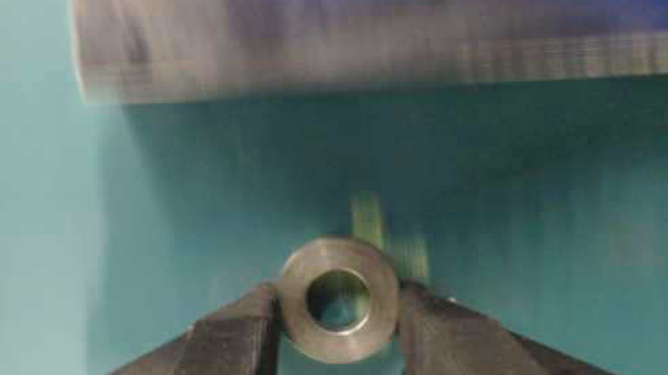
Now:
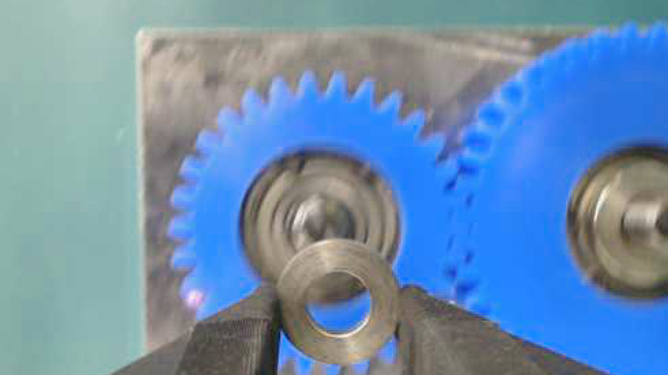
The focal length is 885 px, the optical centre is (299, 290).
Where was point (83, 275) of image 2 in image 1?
out of view
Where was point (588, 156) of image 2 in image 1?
out of view
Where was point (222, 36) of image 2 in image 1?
out of view
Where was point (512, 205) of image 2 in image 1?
out of view
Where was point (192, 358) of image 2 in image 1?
on the gripper
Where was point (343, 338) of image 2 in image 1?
moved
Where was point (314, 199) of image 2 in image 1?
out of view
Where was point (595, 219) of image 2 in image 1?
out of view
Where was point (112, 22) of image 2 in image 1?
out of view
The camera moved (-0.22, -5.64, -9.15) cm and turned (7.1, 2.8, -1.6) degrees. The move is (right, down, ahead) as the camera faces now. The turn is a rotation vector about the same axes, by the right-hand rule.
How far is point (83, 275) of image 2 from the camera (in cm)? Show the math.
Match in image 1: out of view, so can't triangulate
Depth ≈ 24.7 cm
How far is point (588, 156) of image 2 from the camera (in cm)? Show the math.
Match in image 1: out of view, so can't triangulate
Depth ≈ 18.6 cm
